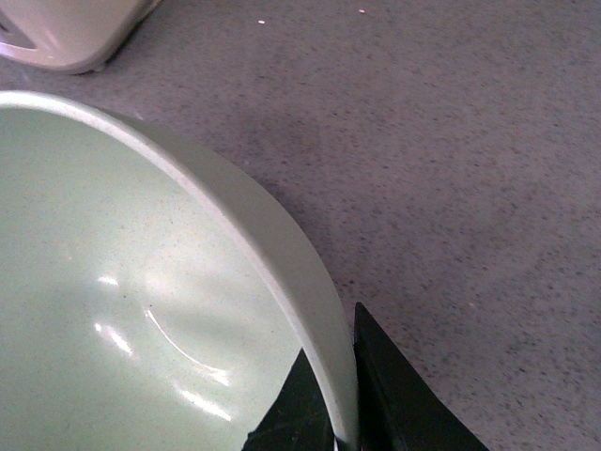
point <449, 259> distance to camera - 26 cm
depth of point <397, 68> - 32 cm
dist point <403, 201> to point <449, 259> - 5 cm
point <321, 150> / point <397, 68> distance - 10 cm
